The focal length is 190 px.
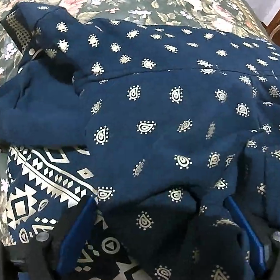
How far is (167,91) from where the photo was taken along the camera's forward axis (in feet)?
0.405

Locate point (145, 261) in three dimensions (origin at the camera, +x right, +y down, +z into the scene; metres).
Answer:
(0.001, 0.067, 0.090)

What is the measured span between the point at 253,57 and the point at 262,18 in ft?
7.757

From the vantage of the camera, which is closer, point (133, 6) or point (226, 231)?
point (226, 231)

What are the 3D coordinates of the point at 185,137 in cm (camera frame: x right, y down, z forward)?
(2.6, -0.2, 10.7)

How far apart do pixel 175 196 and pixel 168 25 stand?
167 mm

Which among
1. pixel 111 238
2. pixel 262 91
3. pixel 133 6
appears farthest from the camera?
pixel 133 6

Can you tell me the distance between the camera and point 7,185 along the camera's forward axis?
0.144 metres

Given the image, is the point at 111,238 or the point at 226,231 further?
the point at 111,238

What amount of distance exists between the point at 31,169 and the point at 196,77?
0.479 feet

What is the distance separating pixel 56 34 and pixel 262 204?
0.657 feet

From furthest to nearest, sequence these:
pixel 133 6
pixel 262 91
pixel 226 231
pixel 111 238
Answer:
pixel 133 6
pixel 262 91
pixel 111 238
pixel 226 231

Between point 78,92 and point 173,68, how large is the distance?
3.13 inches

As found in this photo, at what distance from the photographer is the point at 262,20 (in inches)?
62.02

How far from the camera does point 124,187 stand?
0.103m

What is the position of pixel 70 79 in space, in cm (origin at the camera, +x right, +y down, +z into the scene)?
(-6.4, -5.5, 15.7)

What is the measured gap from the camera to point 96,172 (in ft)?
0.365

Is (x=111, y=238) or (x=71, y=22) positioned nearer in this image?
(x=111, y=238)

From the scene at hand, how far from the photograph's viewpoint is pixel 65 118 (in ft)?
0.459

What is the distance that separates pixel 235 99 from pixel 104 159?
98 millimetres

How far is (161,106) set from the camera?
119 millimetres

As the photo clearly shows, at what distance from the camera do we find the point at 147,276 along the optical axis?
8.7 centimetres

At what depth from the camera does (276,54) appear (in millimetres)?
155
